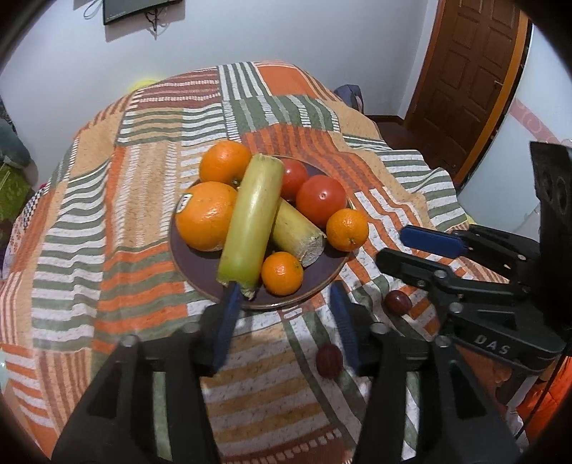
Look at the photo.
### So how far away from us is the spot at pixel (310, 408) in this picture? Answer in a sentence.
The camera sees the spot at pixel (310, 408) at a depth of 12.1 centimetres.

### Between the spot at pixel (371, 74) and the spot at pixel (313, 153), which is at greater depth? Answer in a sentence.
Comparing the spot at pixel (313, 153) and the spot at pixel (371, 74), the more distant object is the spot at pixel (371, 74).

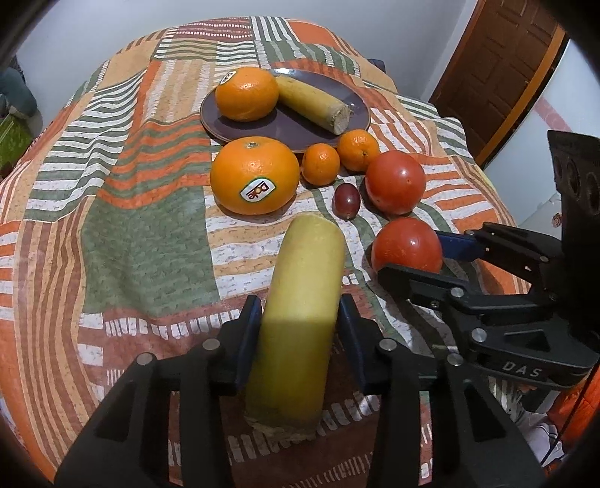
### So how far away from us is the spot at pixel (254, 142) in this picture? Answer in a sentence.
The camera sees the spot at pixel (254, 142) at a depth of 14.1 centimetres.

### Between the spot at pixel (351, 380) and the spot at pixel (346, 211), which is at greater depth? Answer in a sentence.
Comparing the spot at pixel (346, 211) and the spot at pixel (351, 380), the more distant object is the spot at pixel (346, 211).

